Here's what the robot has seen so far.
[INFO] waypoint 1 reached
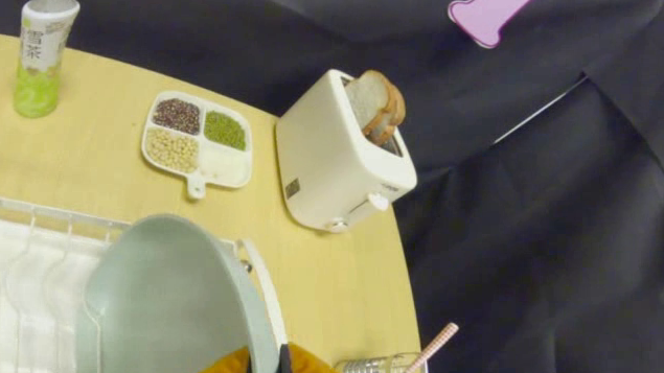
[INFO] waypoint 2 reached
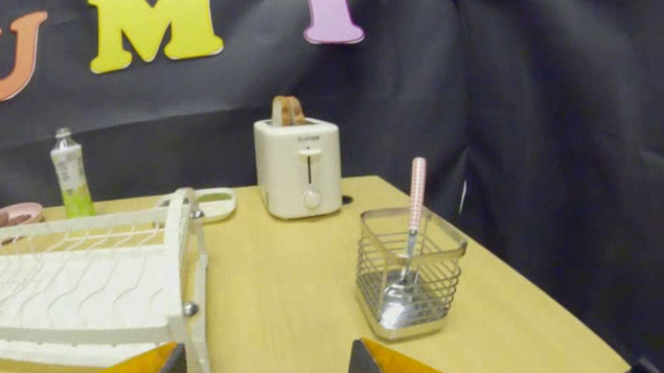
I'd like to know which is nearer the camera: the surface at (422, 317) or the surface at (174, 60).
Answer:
surface at (422, 317)
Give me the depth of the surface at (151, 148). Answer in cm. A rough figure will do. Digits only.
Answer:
76
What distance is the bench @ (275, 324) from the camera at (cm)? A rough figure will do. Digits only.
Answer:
30
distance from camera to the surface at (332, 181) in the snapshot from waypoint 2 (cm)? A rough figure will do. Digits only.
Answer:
57
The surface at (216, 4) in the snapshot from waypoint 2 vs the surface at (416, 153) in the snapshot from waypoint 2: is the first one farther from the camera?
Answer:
no
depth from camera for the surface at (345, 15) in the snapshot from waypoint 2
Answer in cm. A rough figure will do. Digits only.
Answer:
82
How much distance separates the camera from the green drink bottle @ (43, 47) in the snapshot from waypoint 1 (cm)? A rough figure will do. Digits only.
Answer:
23
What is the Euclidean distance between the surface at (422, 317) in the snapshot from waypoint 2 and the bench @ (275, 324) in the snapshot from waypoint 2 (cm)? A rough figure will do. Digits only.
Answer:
14
